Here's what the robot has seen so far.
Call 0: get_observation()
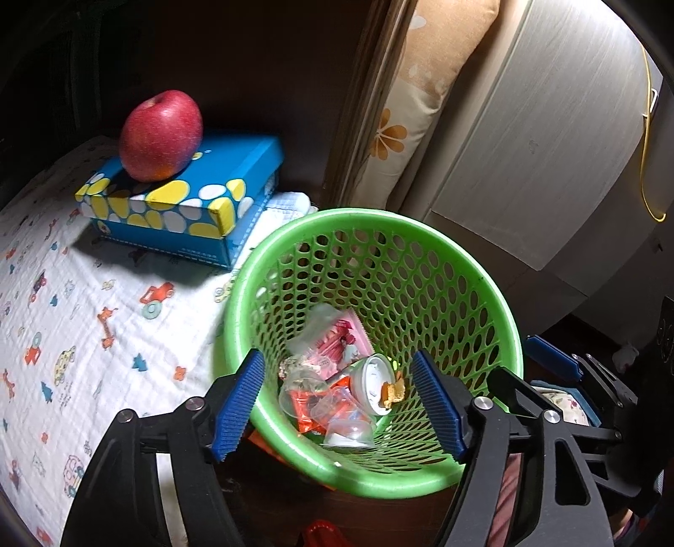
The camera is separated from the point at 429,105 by 429 mm.
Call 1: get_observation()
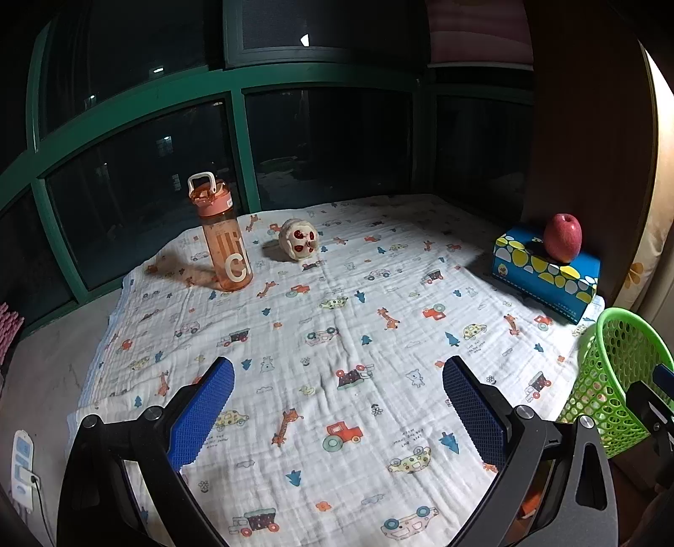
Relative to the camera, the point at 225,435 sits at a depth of 252 mm.
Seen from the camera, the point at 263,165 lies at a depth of 628 mm.
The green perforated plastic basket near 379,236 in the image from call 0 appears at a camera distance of 296 mm.
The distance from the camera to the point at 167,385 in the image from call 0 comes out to 169 mm.
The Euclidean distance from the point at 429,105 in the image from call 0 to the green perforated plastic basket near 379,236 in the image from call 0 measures 383 mm.
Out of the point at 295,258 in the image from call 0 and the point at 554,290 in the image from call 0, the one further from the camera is the point at 554,290 in the image from call 0.
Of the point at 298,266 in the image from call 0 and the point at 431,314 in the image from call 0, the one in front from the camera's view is the point at 298,266 in the image from call 0.
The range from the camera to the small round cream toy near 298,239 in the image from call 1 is 525 mm.
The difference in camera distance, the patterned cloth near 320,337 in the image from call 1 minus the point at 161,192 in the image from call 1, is -152 mm.
